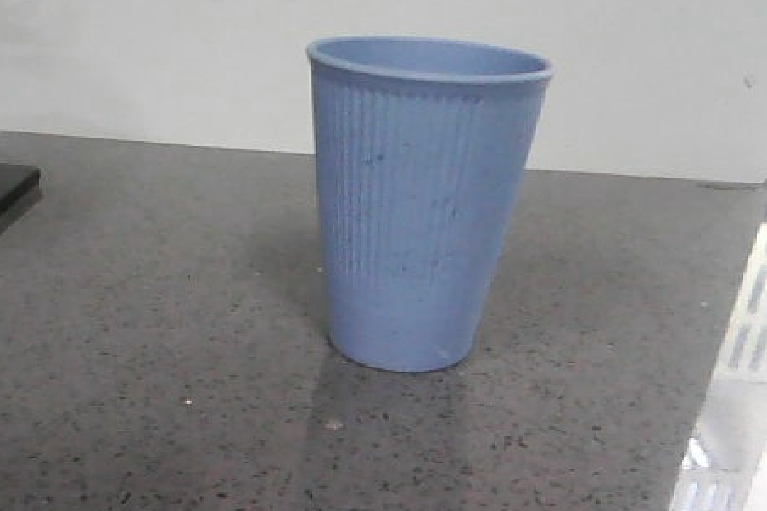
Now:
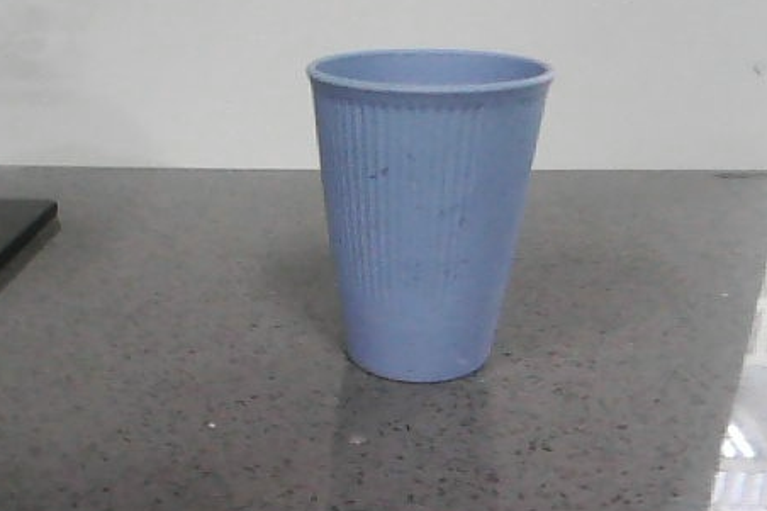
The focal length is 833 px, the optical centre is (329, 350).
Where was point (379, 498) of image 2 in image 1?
[353, 484]
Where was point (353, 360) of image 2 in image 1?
[334, 346]
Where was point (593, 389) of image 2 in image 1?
[569, 389]
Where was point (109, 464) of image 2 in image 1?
[81, 434]
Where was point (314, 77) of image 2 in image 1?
[314, 58]
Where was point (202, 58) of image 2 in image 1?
[198, 33]
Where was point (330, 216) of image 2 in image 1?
[319, 199]
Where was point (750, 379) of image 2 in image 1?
[716, 390]
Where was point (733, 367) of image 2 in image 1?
[707, 376]
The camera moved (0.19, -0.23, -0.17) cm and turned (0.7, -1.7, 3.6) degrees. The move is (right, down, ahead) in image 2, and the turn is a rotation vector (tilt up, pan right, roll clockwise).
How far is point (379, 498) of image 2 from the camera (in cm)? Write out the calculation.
In image 1: (353, 484)
Lens distortion: small
Without the rotation = (353, 484) rotated by (-0.7, 1.7, -3.6) degrees = (387, 492)
Shift in x = 387 − 379 = 8 px, too small to triangulate
Depth by eye ≈ 24.8 cm
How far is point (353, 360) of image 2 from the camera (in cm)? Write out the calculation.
In image 1: (334, 346)
Lens distortion: small
Without the rotation = (334, 346) rotated by (-0.7, 1.7, -3.6) degrees = (359, 355)
Shift in x = 359 − 353 = 6 px, too small to triangulate
Depth by eye ≈ 32.1 cm
